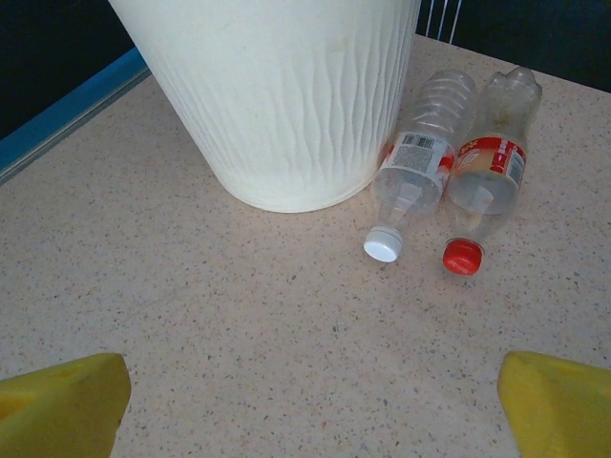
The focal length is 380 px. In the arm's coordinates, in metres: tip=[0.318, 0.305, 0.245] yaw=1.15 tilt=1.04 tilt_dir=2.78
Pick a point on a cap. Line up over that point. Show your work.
Cap: at (463, 253)
Going straight down, the gripper lands at: (341, 441)
Error right in the image ≈ 0.109 m
Error up in the image ≈ 0.133 m
Image right, in the arm's axes = (cos(yaw), sin(yaw)) = (cos(1.15), sin(1.15)) = (0.408, 0.913)
Image up, in the arm's axes = (-sin(yaw), cos(yaw)) = (-0.913, 0.408)
Move = error right * image right + error up * image up = 0.109 * (0.408, 0.913) + 0.133 * (-0.913, 0.408) = (-0.077, 0.154) m
Target = tip + move = (0.318, 0.305) + (-0.077, 0.154) = (0.241, 0.459) m
Length of the move = sqrt((-0.077)^2 + 0.154^2) = 0.172 m
Lined up to begin with (within 0.02 m)? 0.172 >= 0.02, so no
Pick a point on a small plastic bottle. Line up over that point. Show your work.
Small plastic bottle: at (410, 181)
Going straight down, the gripper lands at: (341, 441)
Error right in the image ≈ 0.074 m
Error up in the image ≈ 0.200 m
Image right, in the arm's axes = (cos(yaw), sin(yaw)) = (cos(1.15), sin(1.15)) = (0.408, 0.913)
Image up, in the arm's axes = (-sin(yaw), cos(yaw)) = (-0.913, 0.408)
Move = error right * image right + error up * image up = 0.074 * (0.408, 0.913) + 0.200 * (-0.913, 0.408) = (-0.152, 0.149) m
Target = tip + move = (0.318, 0.305) + (-0.152, 0.149) = (0.166, 0.454) m
Length of the move = sqrt((-0.152)^2 + 0.149^2) = 0.213 m
Lined up to begin with (within 0.02 m)? 0.213 >= 0.02, so no
